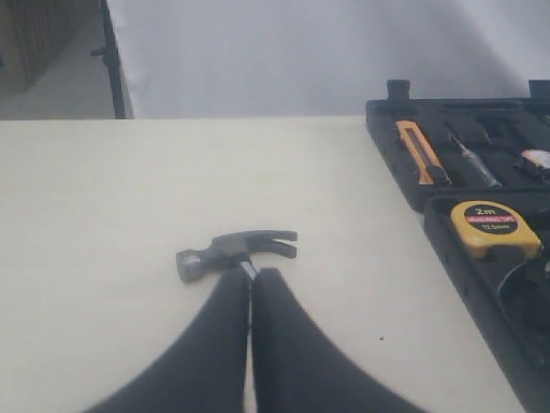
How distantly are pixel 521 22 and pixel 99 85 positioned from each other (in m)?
1.838

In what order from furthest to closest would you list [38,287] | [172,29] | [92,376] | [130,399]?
[172,29], [38,287], [92,376], [130,399]

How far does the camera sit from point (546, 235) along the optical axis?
0.428m

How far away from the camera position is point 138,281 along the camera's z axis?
41.2 centimetres

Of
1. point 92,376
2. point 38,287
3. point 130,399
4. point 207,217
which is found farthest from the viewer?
point 207,217

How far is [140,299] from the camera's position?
395 millimetres

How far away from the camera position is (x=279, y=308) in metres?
0.094

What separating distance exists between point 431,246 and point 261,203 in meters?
0.158

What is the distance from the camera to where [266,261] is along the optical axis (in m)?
0.428

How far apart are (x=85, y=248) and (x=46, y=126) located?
0.259m

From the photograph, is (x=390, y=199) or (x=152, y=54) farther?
(x=152, y=54)

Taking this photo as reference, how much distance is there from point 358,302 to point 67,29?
265.1 centimetres

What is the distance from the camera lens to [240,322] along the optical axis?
0.089 meters

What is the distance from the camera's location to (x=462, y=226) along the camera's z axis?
1.388 feet

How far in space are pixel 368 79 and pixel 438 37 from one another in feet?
0.365

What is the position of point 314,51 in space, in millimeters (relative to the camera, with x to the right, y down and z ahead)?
(58, -231, 778)

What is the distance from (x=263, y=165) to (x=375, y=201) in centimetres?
12.8

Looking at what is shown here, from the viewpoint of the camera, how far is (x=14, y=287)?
40.2cm

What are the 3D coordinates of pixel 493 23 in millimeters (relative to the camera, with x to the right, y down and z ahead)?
(295, -248, 722)

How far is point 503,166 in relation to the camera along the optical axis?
53.2 cm

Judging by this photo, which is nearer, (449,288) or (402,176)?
(449,288)

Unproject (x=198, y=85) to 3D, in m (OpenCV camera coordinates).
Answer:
(-0.120, -0.188, 0.810)
